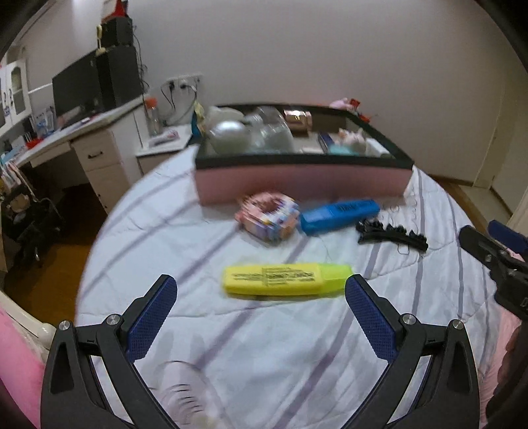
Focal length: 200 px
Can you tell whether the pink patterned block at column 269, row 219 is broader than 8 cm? No.
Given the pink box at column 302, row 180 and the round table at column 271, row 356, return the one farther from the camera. The pink box.
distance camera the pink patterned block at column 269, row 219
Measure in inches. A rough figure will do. Around 7 in.
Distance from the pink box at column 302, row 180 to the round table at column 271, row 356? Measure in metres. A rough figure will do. Around 0.17 m.
